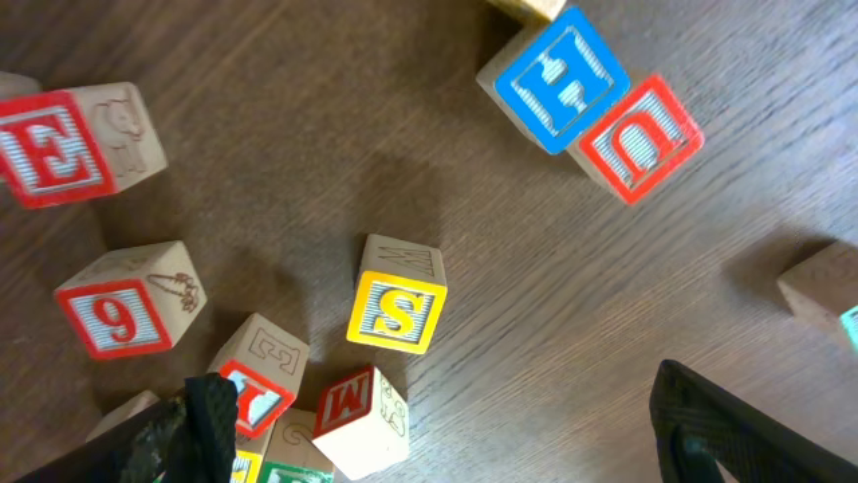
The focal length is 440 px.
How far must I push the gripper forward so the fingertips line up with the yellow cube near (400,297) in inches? 2.3
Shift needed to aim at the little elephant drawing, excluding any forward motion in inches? left by 3.9 and up by 1.8
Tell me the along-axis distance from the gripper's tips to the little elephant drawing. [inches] 2.7
